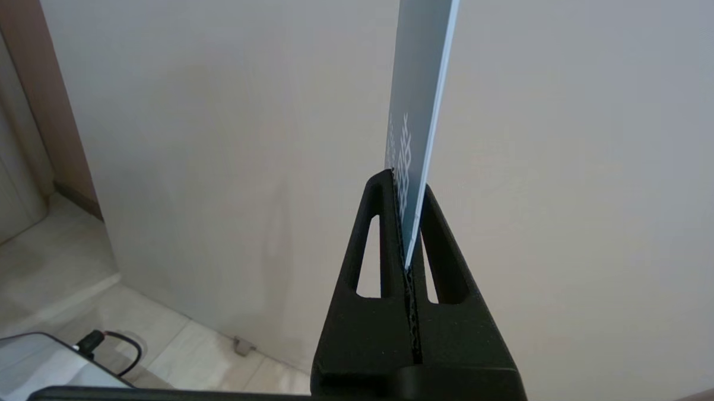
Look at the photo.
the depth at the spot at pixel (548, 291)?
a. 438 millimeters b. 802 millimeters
a
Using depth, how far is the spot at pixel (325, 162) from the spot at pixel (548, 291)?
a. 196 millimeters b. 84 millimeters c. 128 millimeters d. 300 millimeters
d
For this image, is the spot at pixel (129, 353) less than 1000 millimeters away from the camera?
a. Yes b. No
a
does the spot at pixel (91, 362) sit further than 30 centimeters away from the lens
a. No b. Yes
b
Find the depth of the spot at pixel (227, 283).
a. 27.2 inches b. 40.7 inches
a
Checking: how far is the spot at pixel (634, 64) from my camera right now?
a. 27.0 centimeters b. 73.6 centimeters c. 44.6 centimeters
a
